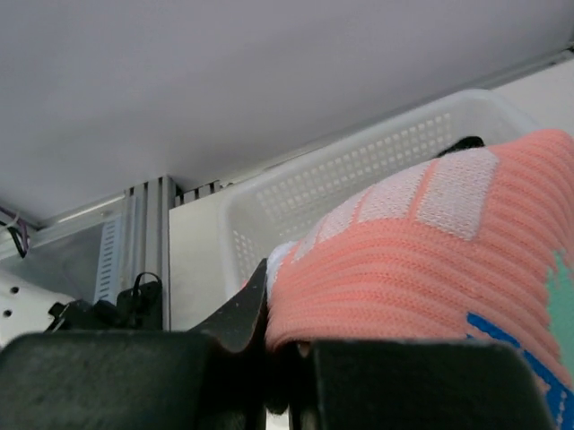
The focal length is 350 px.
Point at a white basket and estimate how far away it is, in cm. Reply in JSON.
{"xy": [267, 210], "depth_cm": 44.8}
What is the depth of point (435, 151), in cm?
43.1
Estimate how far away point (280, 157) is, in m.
0.603
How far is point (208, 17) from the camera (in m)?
0.432
